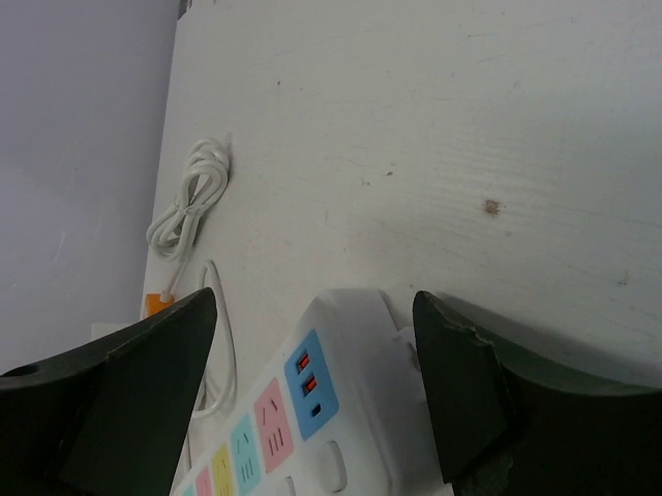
Question: Which one's nearer, the surface at (256, 329) or the surface at (277, 444)?
Answer: the surface at (277, 444)

Question: If you stretched a string from the surface at (452, 102) straight to the surface at (243, 237), how long would it be?
Answer: 21.6 cm

Question: How much extra distance from the camera does the surface at (243, 237) have compared with the surface at (643, 64)?
Answer: 22.9 cm

Question: Camera-to-surface at (452, 102) range?
Answer: 14.9 cm

Question: What is the distance between the camera and the surface at (131, 276)?
Answer: 80.9 cm

Question: Distance of the surface at (28, 265) from the lens?
Answer: 71.6 cm

Question: Estimate the distance that separates the surface at (256, 329) and the surface at (28, 265).
Answer: 64.8 cm

